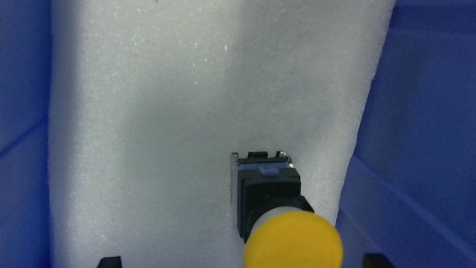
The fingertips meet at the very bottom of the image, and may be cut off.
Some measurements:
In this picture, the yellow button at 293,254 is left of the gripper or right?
Right.

